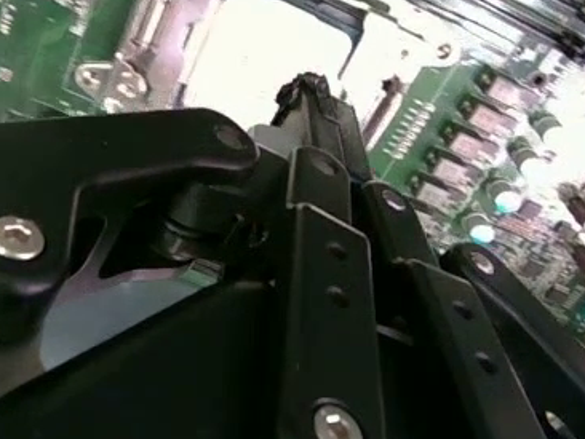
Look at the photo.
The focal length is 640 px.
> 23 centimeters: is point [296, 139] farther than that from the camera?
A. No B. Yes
A
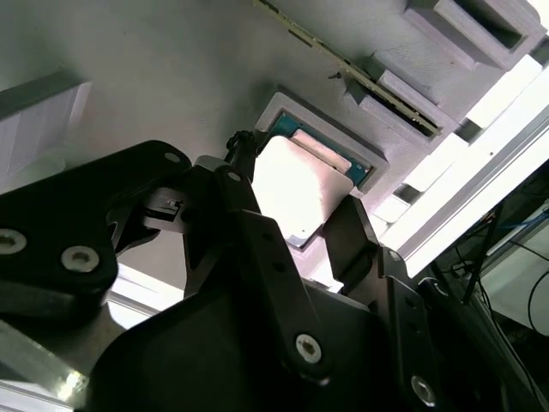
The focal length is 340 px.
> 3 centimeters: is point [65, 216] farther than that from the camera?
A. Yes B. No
A
